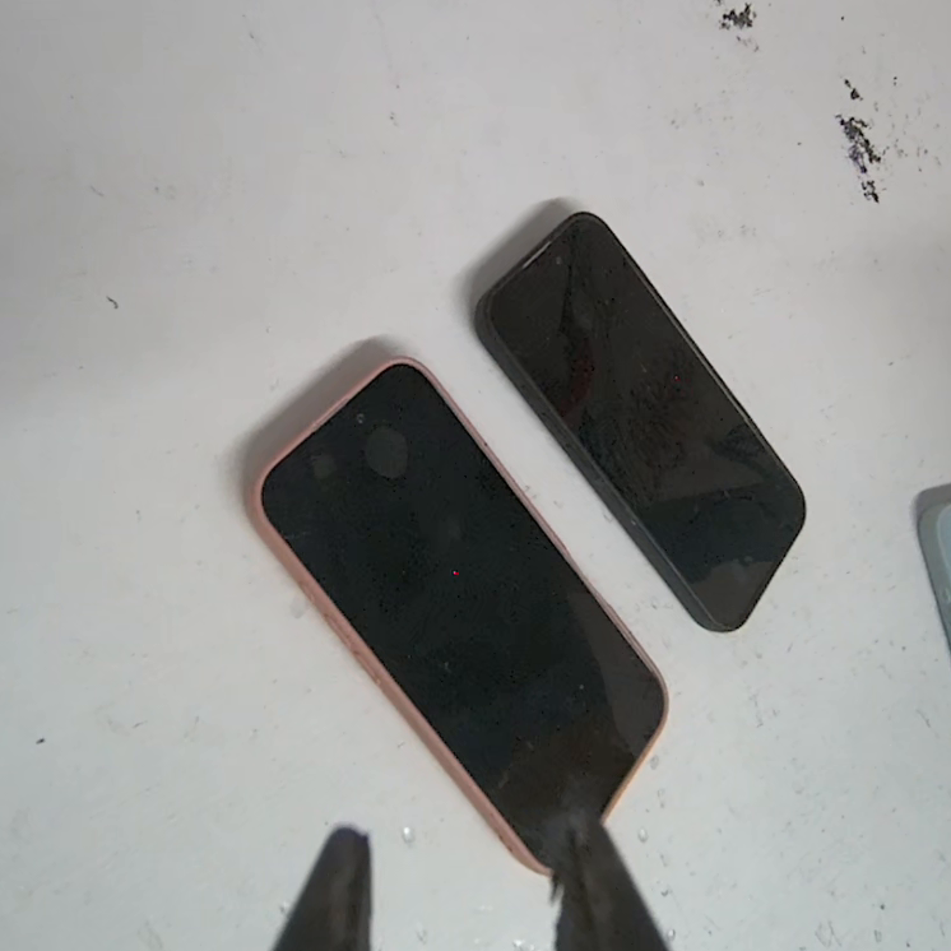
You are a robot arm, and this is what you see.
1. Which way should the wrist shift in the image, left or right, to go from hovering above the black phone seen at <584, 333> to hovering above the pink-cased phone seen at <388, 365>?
left
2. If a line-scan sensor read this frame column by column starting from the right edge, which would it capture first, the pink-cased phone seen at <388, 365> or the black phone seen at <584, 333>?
the black phone
